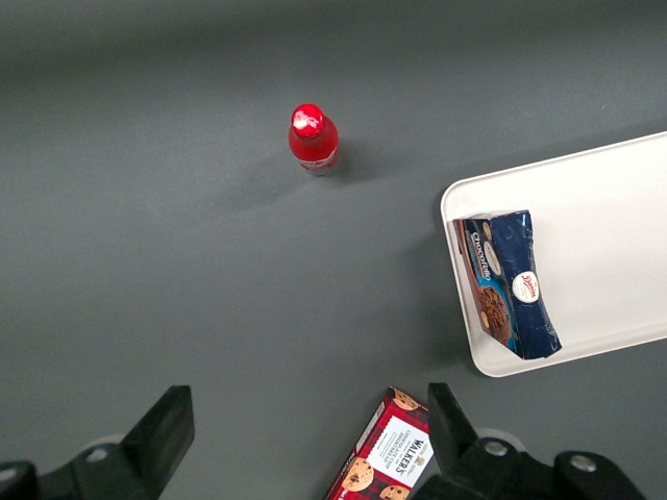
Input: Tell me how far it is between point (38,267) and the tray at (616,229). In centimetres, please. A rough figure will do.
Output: 77 centimetres
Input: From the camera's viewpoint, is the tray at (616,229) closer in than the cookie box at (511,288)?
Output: No
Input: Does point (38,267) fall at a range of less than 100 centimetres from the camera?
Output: Yes
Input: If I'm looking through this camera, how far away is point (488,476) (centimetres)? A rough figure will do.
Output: It's 9 centimetres away.
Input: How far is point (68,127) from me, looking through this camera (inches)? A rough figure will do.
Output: About 20 inches.
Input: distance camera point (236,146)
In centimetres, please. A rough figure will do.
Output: Maybe 52 centimetres.
